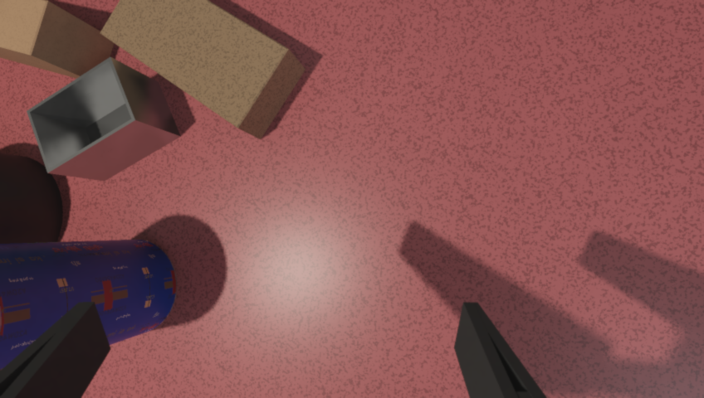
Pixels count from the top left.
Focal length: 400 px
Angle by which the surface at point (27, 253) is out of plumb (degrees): 0
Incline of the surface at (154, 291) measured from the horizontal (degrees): 90
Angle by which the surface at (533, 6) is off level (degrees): 0
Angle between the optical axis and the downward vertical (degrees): 13
